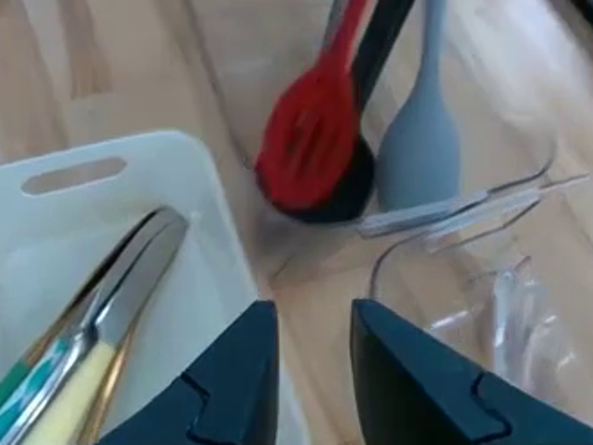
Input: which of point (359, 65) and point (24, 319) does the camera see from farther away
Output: That's point (359, 65).
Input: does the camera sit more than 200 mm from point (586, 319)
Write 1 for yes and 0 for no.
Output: 1
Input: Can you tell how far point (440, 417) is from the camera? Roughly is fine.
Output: Close to 68 mm.
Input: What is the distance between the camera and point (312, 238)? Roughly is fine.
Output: The depth is 388 mm.
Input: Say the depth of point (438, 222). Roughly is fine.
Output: Maybe 319 mm.
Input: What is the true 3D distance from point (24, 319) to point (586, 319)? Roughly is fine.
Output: 357 mm or so.
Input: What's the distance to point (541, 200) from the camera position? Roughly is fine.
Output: It's about 436 mm away.
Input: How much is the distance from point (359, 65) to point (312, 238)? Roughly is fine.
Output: About 115 mm, straight-line.
